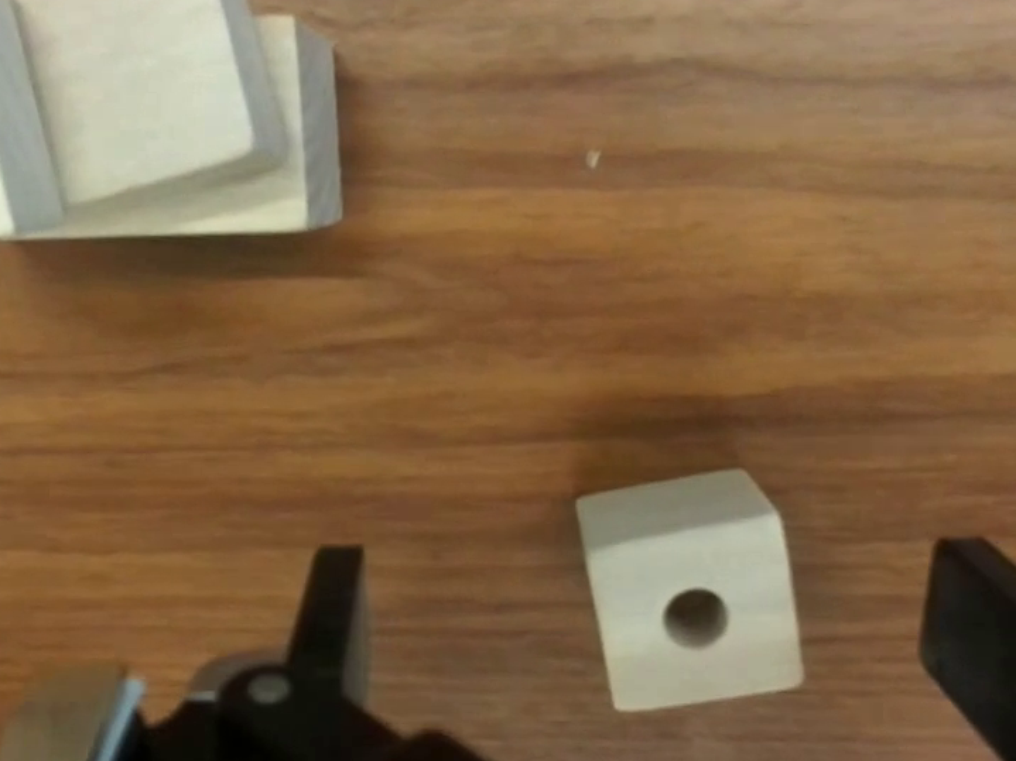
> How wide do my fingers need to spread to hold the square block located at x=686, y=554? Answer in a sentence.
The width across the square block located at x=686, y=554 works out to 30 mm.
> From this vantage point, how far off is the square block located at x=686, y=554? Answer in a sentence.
From where the picture was taken, the square block located at x=686, y=554 is about 157 mm away.
